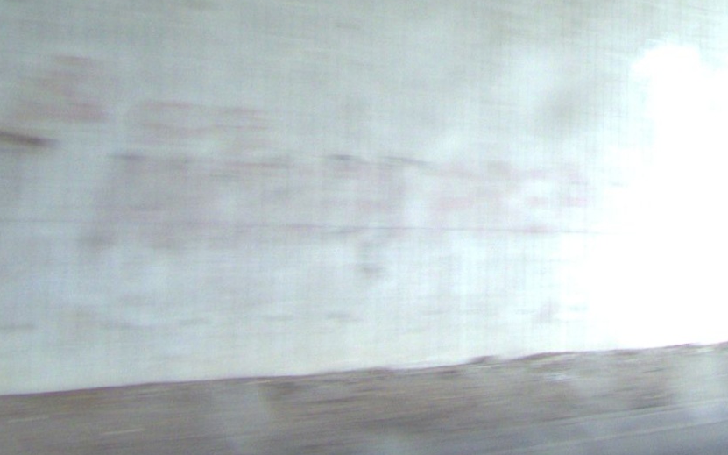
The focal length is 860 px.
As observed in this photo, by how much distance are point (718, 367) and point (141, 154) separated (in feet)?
16.7

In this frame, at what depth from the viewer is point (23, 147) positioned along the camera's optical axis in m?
1.91

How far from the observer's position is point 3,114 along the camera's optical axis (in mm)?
1914

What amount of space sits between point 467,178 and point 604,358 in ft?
6.71

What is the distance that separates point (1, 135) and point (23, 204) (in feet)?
0.48

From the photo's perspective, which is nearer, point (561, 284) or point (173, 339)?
point (173, 339)

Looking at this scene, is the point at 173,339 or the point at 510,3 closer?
the point at 173,339

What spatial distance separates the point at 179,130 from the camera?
22.7ft

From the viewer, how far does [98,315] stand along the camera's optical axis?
6896mm

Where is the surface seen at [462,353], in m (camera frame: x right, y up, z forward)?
(0.93, -1.13, 7.98)

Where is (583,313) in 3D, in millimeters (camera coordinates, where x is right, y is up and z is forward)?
(2208, -838, 8504)

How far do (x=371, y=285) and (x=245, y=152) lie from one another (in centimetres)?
154

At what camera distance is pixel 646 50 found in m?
8.84

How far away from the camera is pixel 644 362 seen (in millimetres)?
7493

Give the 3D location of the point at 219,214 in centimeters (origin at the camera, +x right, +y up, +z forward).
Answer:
(-112, 10, 704)

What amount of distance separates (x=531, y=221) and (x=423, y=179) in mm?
1233

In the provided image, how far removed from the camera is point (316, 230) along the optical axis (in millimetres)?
7392

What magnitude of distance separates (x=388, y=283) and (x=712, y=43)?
468cm

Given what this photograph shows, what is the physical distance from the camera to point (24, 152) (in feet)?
6.22

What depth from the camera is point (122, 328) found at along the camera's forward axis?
6.76 m
